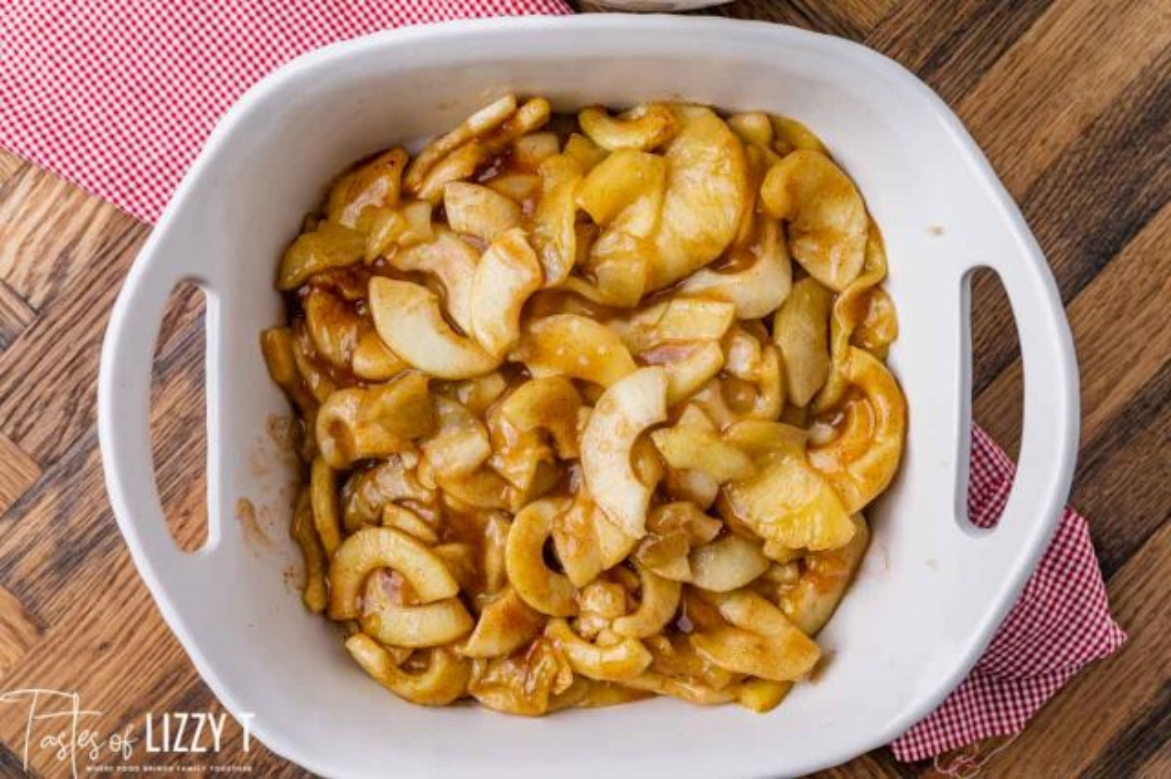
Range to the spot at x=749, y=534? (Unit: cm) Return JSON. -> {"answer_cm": 68.0}
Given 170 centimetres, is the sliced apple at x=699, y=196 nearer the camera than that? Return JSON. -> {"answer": true}
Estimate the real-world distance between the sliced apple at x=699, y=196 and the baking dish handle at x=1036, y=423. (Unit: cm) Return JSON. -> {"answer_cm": 13.6}
